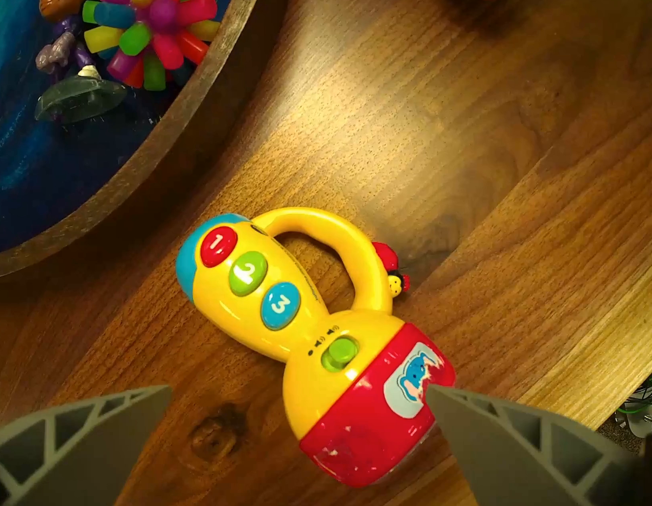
Operator: What is the direct line distance between point (x=119, y=120) and point (x=218, y=281) in mm?
Robot: 144 mm
Operator: How far from the camera would you say point (x=621, y=51) is in mm?
Robot: 216 mm
Operator: For this image, determine the depth of the yellow toy flashlight at (x=285, y=309). Use mm.
Robot: 170 mm
Operator: Okay, how far behind the round sea-painted tray at (x=240, y=26) does point (x=16, y=14) sit in mm?
Robot: 59 mm
Operator: Nearer to camera: point (x=218, y=281), or point (x=319, y=495)?
Robot: Point (x=218, y=281)
